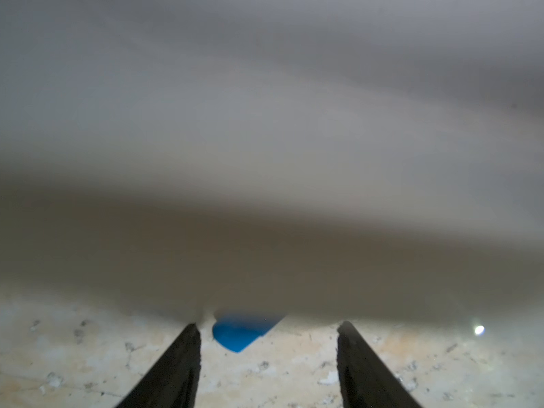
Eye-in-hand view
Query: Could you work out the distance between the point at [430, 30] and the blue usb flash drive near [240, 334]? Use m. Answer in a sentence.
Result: My estimate is 0.121m.
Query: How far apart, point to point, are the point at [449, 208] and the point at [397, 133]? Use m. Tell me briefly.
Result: Somewhere around 0.035m.
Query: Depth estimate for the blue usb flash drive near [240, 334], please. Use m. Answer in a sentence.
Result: The depth is 0.101m.
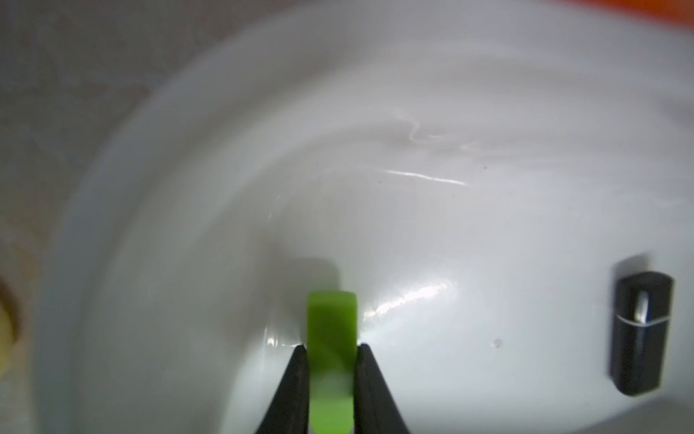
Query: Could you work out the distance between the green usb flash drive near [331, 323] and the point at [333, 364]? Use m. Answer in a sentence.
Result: My estimate is 0.012m.
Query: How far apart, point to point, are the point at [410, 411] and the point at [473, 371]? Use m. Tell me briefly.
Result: Somewhere around 0.034m.
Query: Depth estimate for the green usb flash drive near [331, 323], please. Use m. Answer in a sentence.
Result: The depth is 0.077m.
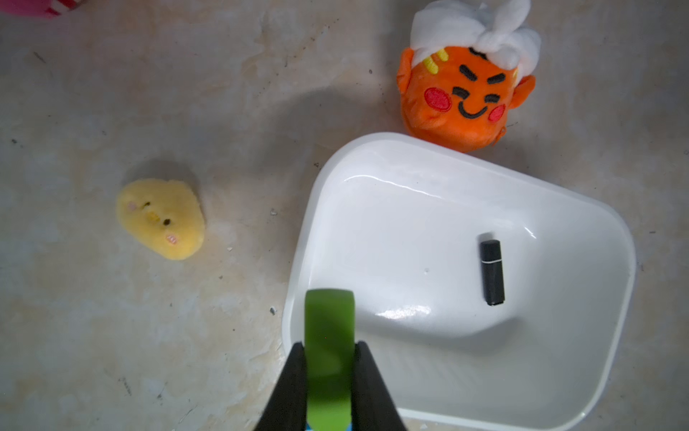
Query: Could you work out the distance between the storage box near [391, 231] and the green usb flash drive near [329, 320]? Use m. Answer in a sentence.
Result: My estimate is 0.147m.
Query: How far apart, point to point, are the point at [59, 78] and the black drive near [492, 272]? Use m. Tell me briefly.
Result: Somewhere around 0.381m.
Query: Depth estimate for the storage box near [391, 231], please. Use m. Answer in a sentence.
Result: The depth is 0.215m.
